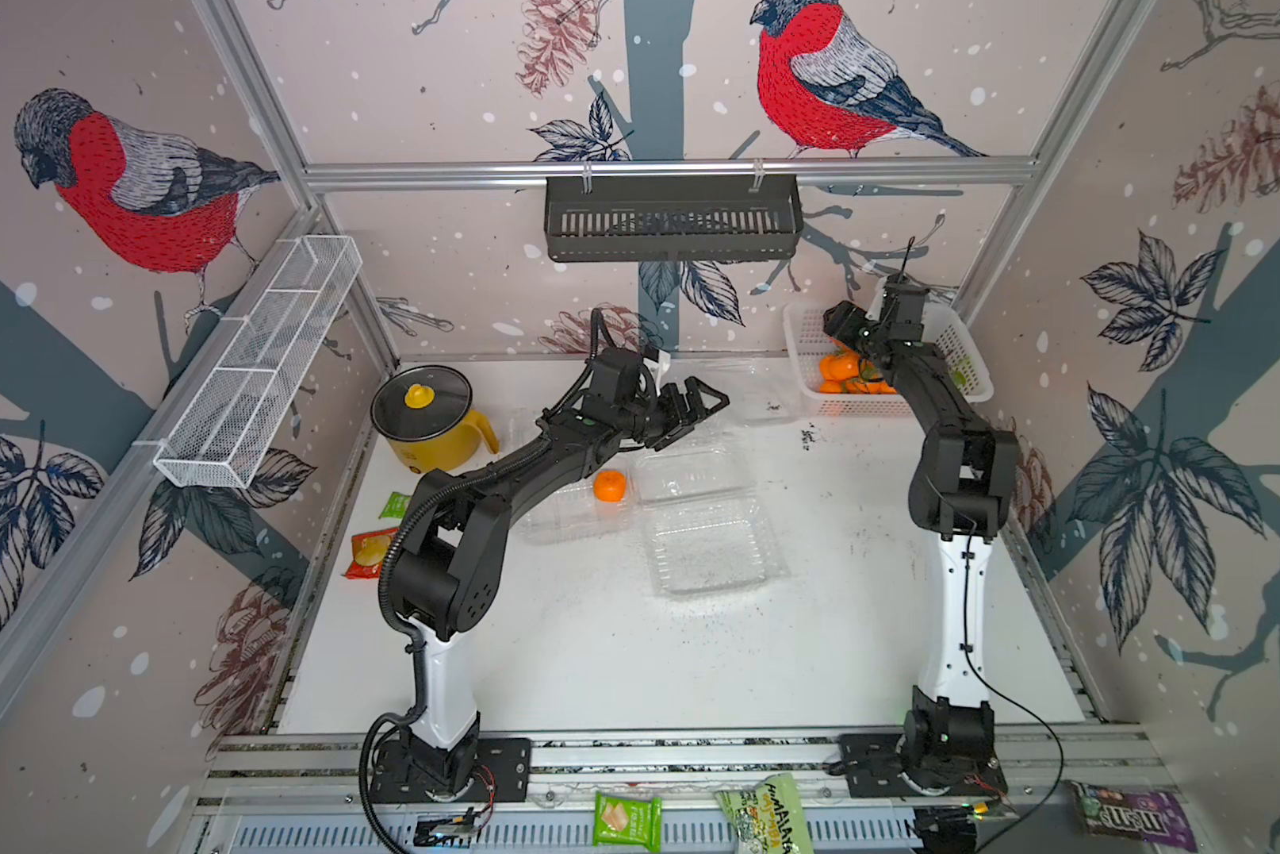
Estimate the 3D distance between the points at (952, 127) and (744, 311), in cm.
47.1
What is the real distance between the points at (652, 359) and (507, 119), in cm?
44.8
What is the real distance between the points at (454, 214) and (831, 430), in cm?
80.8
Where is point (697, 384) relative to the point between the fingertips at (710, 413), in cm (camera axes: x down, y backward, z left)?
-4.3, 8.1, 2.8
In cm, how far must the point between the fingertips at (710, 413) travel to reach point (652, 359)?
12.4
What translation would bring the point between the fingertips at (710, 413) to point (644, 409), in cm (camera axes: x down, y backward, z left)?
-0.8, 11.4, 10.4
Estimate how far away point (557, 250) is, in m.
0.932
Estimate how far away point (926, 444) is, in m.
0.693
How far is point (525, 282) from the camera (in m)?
1.136
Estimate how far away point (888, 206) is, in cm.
103.1
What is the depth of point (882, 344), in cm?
88.7
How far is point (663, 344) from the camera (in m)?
1.265
